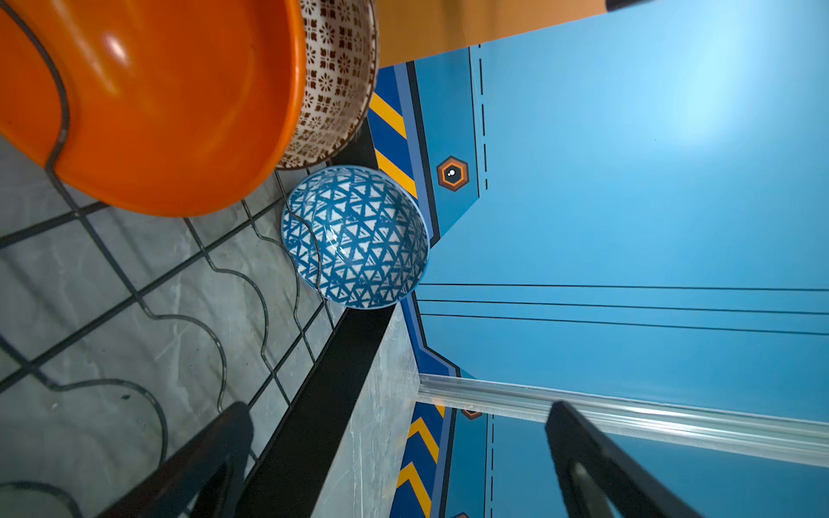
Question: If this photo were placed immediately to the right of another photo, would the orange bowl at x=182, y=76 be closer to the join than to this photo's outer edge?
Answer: yes

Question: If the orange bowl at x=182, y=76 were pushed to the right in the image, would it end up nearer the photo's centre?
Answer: yes

